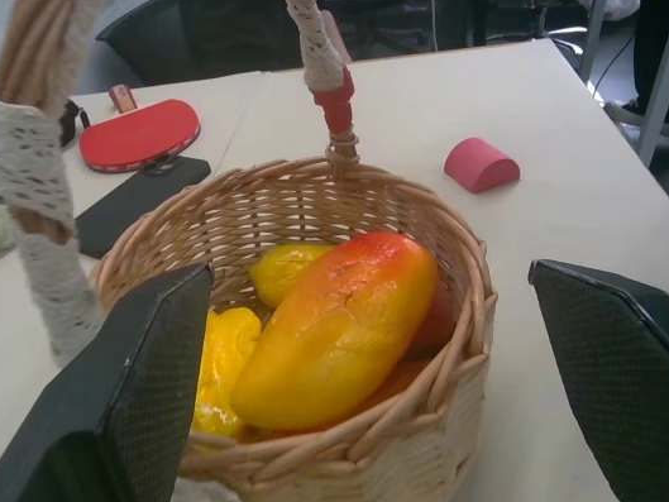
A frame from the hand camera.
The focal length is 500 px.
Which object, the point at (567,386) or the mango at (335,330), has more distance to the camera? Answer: mango at (335,330)
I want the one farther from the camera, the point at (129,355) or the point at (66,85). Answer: point at (66,85)
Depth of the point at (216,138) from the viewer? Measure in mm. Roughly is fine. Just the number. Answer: 590
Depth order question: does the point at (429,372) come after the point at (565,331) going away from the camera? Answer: Yes.
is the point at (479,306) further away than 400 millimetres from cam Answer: No.
